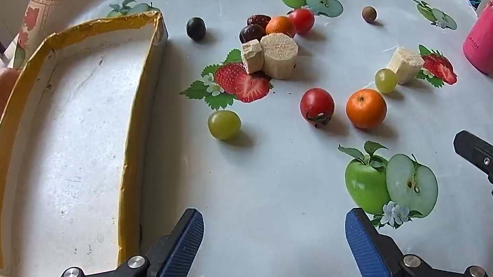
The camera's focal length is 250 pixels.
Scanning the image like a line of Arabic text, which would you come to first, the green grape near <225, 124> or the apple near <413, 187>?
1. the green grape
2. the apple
2

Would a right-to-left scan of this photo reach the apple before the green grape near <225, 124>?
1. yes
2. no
1

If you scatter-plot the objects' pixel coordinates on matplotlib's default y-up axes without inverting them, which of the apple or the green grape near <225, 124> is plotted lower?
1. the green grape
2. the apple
1

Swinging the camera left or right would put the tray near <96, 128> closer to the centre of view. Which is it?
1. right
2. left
2

